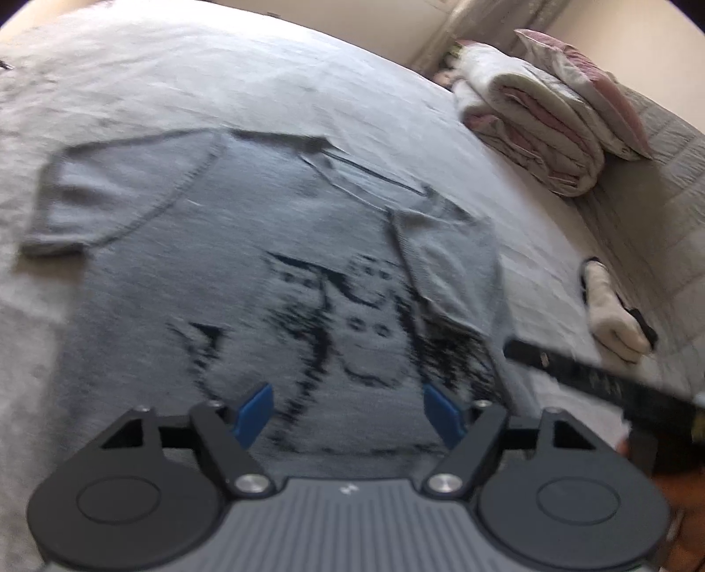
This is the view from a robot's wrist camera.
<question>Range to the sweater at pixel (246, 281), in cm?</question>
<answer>The depth is 21.1 centimetres.</answer>
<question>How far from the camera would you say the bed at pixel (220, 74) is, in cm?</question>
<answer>I'd estimate 38.8 centimetres.</answer>
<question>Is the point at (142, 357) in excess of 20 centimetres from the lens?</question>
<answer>no</answer>
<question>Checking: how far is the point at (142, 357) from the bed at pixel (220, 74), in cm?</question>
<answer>They're about 46.5 centimetres apart.</answer>
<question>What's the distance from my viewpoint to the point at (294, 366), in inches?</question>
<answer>It's about 7.6 inches away.</answer>
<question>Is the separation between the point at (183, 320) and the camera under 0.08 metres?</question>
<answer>no</answer>
